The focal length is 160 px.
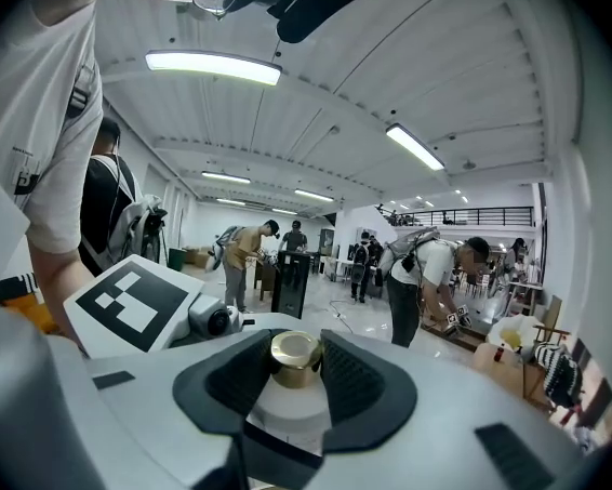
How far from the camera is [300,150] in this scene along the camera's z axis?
115.62 inches

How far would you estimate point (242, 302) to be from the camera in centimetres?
227.7

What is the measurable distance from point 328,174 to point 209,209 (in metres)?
4.069

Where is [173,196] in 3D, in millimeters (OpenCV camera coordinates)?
(-4310, -1641, 4311)

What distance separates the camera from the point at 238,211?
5105mm

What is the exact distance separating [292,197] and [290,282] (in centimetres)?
344.4

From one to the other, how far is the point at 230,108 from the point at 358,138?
1.974m

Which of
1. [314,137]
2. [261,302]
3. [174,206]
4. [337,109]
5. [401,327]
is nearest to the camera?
[401,327]

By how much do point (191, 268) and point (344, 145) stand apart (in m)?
5.294

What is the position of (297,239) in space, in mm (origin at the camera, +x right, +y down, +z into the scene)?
(-184, -125, 3718)

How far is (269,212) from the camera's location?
529.3cm

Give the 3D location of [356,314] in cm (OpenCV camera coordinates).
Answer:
(98.2, 132.9, 294.7)

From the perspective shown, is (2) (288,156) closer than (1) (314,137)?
No

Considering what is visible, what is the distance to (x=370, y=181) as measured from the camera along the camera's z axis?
3.859 metres

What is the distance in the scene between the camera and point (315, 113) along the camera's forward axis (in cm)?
188.1

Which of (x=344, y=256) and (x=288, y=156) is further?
(x=344, y=256)

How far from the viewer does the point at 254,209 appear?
520.4 cm

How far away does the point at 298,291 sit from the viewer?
221.4 centimetres

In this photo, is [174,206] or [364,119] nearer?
[364,119]

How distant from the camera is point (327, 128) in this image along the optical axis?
2.174 m

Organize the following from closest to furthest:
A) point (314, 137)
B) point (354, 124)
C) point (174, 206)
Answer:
point (354, 124)
point (314, 137)
point (174, 206)

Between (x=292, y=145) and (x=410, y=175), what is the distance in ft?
8.418

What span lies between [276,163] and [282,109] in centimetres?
149.1
